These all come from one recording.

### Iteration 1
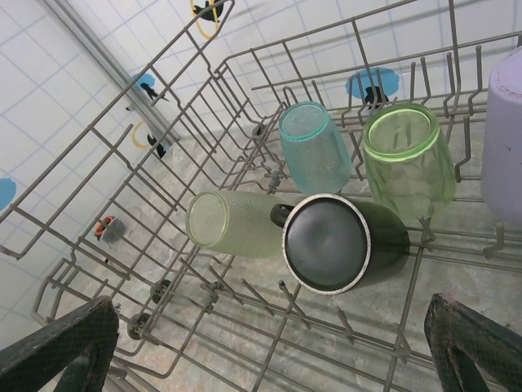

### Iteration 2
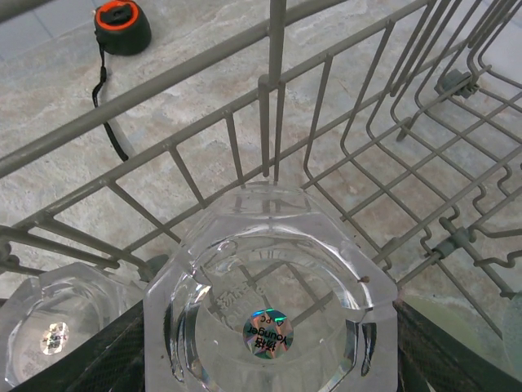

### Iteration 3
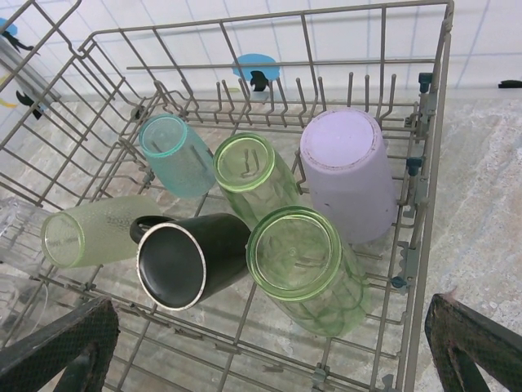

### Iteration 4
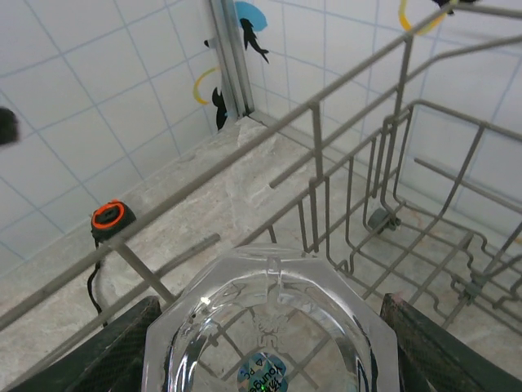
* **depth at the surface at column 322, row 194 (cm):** 45
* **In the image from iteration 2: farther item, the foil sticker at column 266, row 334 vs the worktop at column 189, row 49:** worktop
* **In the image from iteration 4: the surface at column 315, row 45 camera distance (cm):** 43
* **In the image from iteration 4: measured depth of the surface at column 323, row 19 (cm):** 40
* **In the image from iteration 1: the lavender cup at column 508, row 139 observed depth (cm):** 21
